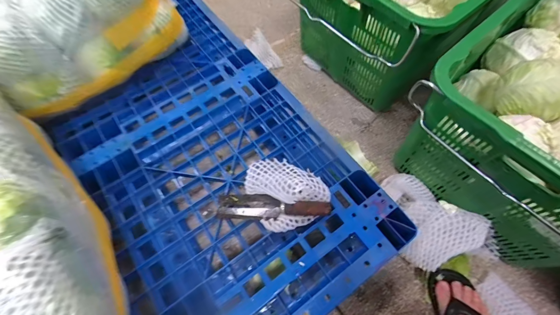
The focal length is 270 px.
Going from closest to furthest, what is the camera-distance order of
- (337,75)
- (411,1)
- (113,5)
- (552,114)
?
1. (552,114)
2. (113,5)
3. (411,1)
4. (337,75)

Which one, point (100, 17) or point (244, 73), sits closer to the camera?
point (100, 17)

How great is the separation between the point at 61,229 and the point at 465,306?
77.9cm

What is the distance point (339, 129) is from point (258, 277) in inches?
20.08

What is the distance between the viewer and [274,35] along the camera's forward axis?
105.7cm

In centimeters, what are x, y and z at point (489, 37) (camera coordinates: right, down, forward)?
(51.9, -29.6, 67.0)

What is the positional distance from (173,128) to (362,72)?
1.815ft

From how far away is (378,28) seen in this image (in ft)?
2.11

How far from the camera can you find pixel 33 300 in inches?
13.02

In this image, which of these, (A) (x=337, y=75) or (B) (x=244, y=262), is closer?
(B) (x=244, y=262)

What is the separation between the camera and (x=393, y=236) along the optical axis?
570mm

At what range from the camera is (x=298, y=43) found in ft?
3.34

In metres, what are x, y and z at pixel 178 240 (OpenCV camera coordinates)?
(-0.218, 0.178, 0.583)

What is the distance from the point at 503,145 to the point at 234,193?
1.685 feet

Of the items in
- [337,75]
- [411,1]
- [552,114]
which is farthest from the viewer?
[337,75]

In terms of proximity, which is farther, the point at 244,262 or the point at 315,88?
the point at 315,88

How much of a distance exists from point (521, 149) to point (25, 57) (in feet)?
3.12

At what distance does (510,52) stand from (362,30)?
35.1cm

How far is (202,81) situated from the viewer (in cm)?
78.0

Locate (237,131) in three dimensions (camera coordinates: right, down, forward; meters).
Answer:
(-0.108, -0.067, 0.693)

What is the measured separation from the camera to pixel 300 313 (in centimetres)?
52.3

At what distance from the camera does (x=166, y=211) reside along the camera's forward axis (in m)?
0.63

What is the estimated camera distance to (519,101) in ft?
1.72
